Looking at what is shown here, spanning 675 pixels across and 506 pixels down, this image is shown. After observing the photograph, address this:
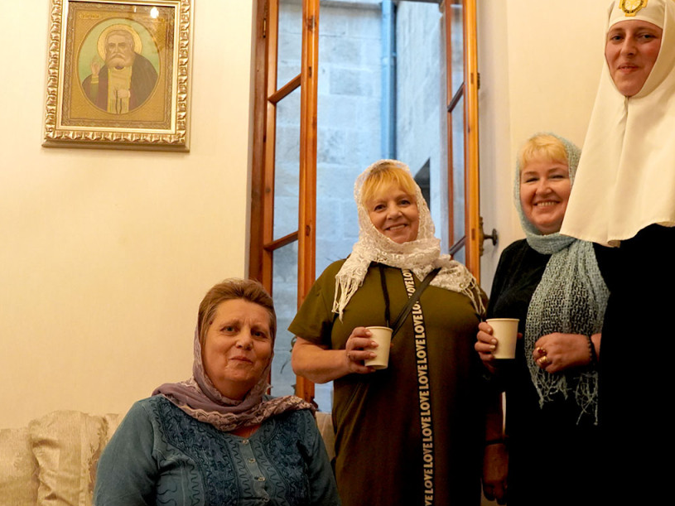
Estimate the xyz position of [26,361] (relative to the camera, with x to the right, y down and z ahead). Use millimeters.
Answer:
(-1025, 360, 2882)

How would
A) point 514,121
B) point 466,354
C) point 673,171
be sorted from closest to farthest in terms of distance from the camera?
point 673,171 < point 466,354 < point 514,121

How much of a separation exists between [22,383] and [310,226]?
3.55ft

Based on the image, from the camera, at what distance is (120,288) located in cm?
296

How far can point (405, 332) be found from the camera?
2102mm

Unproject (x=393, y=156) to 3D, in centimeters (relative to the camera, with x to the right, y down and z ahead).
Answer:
(34, -58, 517)

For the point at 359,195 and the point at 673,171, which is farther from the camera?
the point at 359,195

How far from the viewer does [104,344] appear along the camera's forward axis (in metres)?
2.92

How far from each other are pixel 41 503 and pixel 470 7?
2.18 metres

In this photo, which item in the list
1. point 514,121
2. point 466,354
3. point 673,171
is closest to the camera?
point 673,171

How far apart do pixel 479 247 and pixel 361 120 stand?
252cm

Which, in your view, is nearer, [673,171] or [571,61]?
[673,171]

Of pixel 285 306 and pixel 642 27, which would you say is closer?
pixel 642 27

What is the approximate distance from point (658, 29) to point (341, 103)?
150 inches

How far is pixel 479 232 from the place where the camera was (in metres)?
2.95

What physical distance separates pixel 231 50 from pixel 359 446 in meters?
1.69

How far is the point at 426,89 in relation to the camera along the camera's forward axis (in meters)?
4.06

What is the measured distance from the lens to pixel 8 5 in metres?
3.13

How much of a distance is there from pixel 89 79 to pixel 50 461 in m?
1.44

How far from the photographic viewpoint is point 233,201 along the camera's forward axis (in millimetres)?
3047

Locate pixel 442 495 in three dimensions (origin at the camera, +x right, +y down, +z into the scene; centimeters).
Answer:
(25, 58, 199)

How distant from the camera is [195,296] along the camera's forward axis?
2.98 metres

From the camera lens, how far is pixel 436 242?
2.27 metres
